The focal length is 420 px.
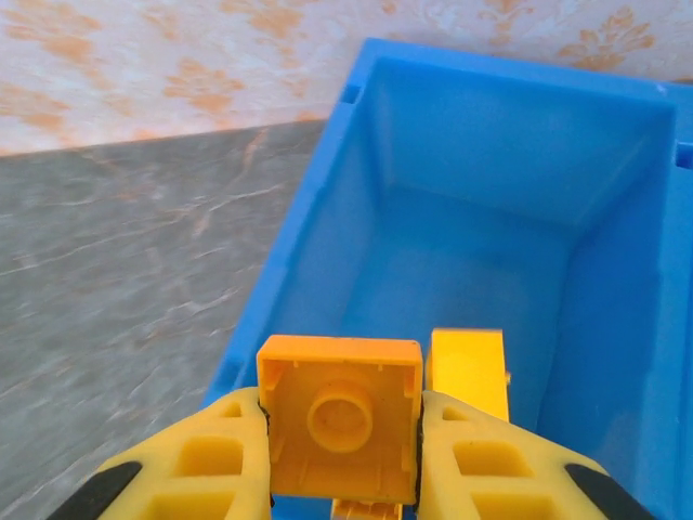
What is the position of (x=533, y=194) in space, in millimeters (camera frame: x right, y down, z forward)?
(111, -38, 257)

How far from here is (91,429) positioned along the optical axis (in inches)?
10.47

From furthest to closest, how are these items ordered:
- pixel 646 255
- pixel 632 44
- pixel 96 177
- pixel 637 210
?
pixel 96 177 > pixel 632 44 > pixel 637 210 > pixel 646 255

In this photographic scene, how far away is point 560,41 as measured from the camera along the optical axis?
0.920 ft

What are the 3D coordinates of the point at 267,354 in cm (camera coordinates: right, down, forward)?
(-1.6, 1.9, 8.0)

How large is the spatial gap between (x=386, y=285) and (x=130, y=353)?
0.177 metres

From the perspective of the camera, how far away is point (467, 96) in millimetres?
208

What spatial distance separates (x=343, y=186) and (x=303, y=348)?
137 millimetres

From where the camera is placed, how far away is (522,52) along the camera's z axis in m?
0.288

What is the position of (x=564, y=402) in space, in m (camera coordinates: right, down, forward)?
(0.104, 0.071, 0.205)

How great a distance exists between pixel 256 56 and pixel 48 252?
21.6cm

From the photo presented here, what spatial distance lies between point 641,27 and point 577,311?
0.642ft

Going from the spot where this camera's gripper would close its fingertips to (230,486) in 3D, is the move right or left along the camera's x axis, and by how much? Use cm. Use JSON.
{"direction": "left", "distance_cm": 1.7}

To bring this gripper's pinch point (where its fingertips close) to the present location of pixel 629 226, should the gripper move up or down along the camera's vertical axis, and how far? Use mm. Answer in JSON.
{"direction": "up", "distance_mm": 48}

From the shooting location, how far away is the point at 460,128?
0.751 feet

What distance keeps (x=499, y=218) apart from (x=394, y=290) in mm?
86

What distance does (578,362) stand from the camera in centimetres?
20.4

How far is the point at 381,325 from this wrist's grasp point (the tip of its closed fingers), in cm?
17.3

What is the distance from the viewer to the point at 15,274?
0.317 m

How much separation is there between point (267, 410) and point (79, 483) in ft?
0.828

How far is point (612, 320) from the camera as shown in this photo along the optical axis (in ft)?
0.589

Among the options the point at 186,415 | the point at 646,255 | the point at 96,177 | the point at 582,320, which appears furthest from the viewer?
the point at 96,177

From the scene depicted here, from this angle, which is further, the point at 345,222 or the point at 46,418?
the point at 46,418

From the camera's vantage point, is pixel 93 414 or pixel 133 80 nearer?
pixel 93 414

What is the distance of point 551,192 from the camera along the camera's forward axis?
24.9 centimetres

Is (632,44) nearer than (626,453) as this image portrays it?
No

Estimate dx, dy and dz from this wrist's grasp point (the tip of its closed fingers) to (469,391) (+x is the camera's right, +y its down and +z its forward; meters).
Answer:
(0.051, 0.024, 0.090)
